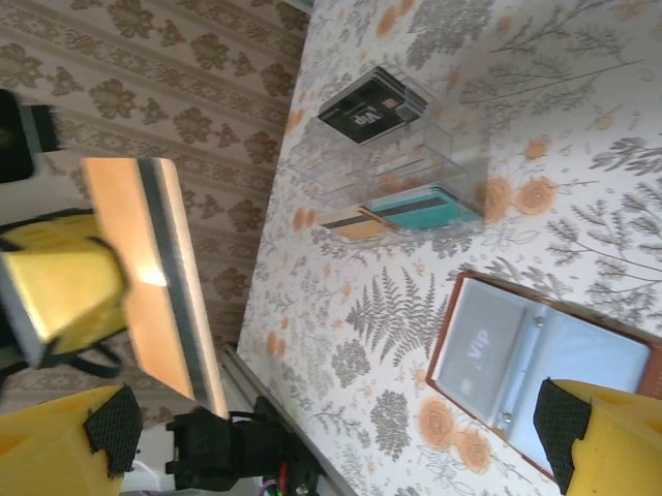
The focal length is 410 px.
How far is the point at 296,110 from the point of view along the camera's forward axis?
74.2 cm

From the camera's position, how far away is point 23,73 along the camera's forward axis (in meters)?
0.620

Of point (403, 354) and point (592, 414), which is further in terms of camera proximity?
point (403, 354)

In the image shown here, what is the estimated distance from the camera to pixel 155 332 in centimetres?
14.1

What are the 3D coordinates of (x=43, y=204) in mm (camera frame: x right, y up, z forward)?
(-140, 21, 193)

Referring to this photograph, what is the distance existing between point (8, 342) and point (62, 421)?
0.148 meters

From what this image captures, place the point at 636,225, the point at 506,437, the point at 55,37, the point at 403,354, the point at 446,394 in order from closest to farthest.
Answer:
the point at 636,225
the point at 506,437
the point at 446,394
the point at 403,354
the point at 55,37

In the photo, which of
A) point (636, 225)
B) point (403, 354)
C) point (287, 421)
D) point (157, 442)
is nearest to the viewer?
point (636, 225)

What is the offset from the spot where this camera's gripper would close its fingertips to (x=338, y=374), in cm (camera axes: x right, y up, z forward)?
(0.4, -11.4, 38.4)

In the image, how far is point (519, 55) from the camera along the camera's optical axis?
0.338 metres

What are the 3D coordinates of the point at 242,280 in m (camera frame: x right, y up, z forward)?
(-0.188, -0.068, 0.832)

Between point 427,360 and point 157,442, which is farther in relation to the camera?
point 157,442

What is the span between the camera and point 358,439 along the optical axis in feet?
1.390

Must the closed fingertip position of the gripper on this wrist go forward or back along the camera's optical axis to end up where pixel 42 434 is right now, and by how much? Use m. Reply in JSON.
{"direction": "back", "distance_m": 0.026}

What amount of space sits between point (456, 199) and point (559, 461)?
257 mm

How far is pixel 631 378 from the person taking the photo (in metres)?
0.223

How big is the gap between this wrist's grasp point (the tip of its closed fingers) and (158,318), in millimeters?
75

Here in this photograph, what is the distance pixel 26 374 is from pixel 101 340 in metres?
0.625

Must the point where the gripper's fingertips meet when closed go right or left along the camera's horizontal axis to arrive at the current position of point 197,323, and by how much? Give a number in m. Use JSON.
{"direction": "left", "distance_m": 0.043}

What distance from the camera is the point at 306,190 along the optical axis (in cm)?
64.0

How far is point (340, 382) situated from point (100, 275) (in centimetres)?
37.2

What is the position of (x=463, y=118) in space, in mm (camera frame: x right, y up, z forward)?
(122, 122, 379)

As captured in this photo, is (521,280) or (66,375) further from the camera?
(66,375)

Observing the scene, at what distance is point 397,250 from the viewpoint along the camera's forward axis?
1.401ft

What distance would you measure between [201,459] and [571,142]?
487mm

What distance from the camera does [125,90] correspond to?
0.690 metres

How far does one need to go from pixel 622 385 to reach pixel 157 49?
0.801 meters
